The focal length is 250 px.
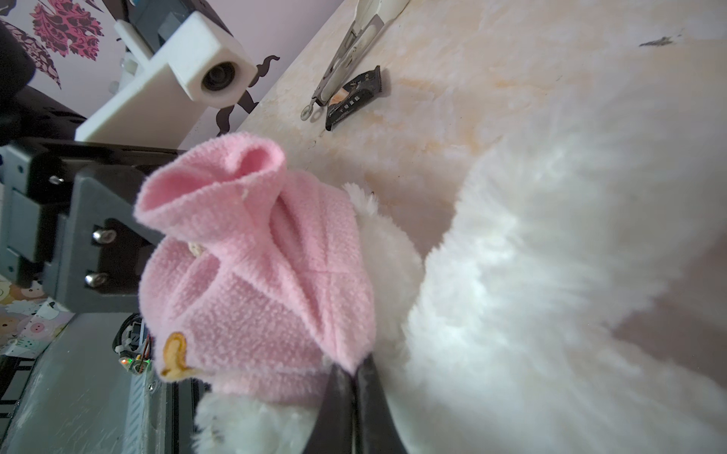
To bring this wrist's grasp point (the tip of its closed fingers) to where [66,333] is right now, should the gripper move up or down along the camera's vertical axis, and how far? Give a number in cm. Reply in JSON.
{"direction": "down", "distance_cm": 19.4}

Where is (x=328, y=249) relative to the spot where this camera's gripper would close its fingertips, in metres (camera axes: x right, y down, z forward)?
(-0.008, -0.039, 0.001)

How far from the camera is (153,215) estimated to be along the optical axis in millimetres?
73

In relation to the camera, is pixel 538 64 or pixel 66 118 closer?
pixel 66 118

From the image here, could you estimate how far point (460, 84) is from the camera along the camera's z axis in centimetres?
23.6

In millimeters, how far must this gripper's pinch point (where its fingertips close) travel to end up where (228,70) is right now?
140

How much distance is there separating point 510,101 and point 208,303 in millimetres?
232

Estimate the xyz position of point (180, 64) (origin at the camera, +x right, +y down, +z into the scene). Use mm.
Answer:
(-77, -64, 115)

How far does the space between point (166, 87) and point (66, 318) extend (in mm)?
771

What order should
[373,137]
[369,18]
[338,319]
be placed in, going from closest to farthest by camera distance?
1. [338,319]
2. [373,137]
3. [369,18]

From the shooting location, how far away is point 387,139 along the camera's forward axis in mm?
259

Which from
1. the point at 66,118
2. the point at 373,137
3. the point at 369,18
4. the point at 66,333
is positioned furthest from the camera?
the point at 66,333

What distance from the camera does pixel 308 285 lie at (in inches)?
3.49

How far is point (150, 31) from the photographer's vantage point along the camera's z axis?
11.6 centimetres

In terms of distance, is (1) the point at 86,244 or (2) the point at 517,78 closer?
(1) the point at 86,244

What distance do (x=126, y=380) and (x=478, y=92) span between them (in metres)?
0.508

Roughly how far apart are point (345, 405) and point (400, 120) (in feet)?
0.800

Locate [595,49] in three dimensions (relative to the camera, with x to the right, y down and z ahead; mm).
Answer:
(170, -108, 178)

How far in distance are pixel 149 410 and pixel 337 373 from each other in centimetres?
32.0

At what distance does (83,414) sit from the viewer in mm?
349

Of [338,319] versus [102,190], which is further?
[102,190]

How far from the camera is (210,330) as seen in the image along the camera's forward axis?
3.19 inches

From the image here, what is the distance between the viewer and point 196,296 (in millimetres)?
86

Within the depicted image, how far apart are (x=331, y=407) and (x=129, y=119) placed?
15.5 cm

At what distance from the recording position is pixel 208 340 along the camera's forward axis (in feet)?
0.264

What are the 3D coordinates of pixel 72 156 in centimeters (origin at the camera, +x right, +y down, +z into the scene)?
(-12.9, -2.5, 11.8)

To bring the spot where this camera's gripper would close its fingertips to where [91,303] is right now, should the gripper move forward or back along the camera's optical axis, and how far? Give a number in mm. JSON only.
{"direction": "forward", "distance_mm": 22}
